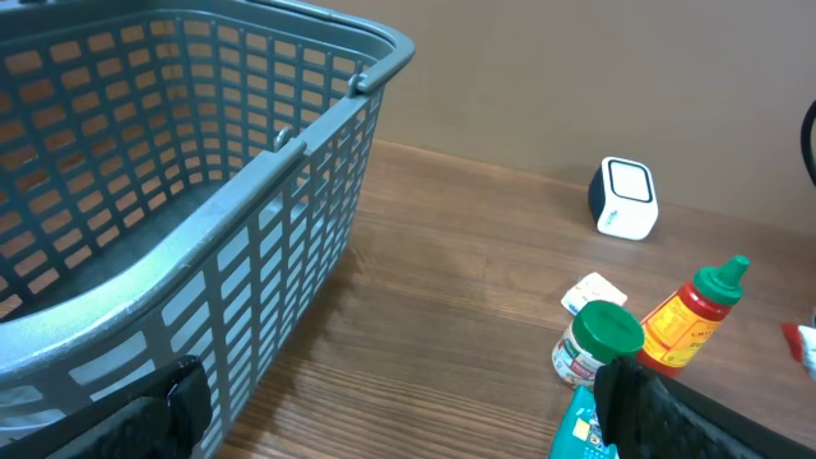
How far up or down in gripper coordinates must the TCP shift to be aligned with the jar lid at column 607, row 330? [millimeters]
Down 203 millimeters.
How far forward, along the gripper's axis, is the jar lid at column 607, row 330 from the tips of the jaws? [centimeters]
Approx. 26.0 centimeters.
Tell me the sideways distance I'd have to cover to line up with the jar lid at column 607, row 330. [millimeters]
Right 201 millimeters.
